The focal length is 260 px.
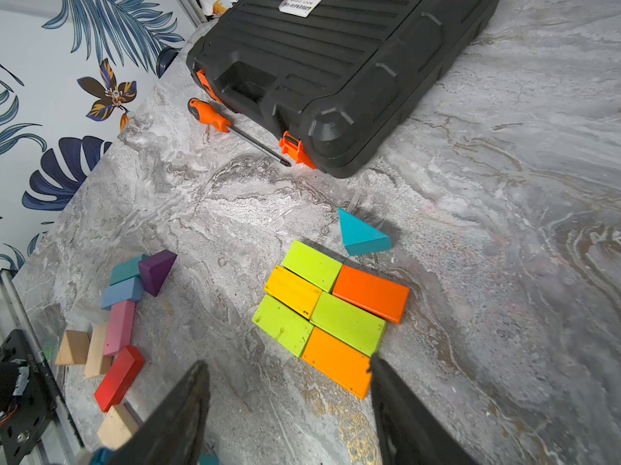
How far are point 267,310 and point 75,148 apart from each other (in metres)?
0.632

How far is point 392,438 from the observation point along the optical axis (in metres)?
0.082

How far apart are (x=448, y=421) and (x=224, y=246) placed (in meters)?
0.273

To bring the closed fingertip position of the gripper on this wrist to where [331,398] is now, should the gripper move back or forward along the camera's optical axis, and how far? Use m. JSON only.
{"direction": "forward", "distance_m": 0.131}

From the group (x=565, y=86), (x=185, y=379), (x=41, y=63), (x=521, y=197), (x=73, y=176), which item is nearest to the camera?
(x=185, y=379)

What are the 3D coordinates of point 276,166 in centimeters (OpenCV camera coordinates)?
(-4.8, -8.5, 35.4)

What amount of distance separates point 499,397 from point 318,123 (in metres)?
0.247

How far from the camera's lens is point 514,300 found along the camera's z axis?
0.701ft

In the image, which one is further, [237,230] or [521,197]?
[237,230]

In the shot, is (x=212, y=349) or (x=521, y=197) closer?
(x=521, y=197)

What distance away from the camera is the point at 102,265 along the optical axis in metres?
0.399

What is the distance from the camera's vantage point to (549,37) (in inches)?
11.57

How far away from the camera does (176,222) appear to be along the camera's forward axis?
377mm

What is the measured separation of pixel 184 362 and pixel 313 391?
0.502 feet

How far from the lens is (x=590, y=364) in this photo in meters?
0.188

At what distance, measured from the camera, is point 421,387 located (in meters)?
0.211

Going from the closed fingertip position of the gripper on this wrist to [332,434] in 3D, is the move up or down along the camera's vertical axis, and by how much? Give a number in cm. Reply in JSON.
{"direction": "down", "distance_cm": 10.5}

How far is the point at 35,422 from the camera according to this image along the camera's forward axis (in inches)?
12.21

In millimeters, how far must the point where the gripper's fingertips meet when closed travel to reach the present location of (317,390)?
160

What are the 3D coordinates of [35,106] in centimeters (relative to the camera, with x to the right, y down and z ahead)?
(-56.2, -24.0, 48.3)

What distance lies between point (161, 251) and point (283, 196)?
0.628 feet

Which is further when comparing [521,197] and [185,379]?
[521,197]

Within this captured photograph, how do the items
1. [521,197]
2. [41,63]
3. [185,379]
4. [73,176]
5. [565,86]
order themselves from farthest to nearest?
[73,176], [41,63], [565,86], [521,197], [185,379]

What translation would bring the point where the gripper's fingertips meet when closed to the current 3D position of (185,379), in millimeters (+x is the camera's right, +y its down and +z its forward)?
(-33, -6, -16)

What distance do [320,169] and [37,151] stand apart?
628 mm

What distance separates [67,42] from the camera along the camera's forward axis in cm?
49.5

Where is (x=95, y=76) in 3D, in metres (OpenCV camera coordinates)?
(-0.489, -0.332, 0.548)
